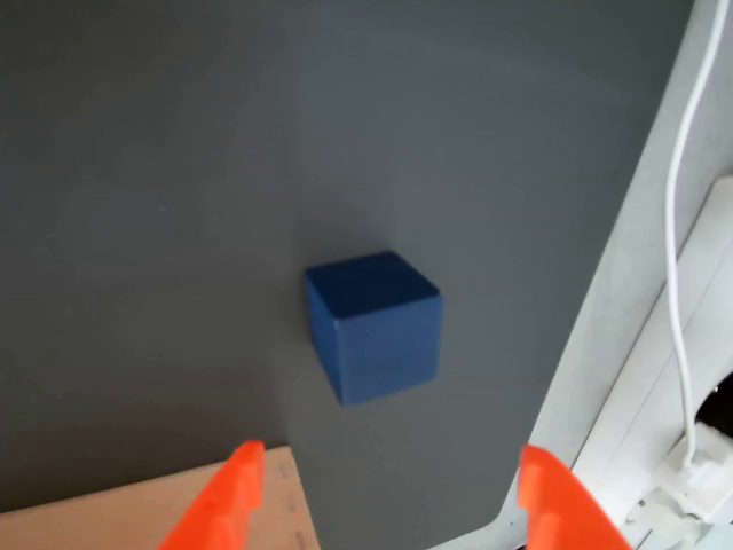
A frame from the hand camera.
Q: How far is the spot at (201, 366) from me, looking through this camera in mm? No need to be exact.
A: 183 mm
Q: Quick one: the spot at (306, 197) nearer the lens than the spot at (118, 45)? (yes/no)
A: no
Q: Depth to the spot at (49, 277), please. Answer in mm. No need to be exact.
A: 145 mm
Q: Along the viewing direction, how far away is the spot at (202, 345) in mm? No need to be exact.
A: 179 mm
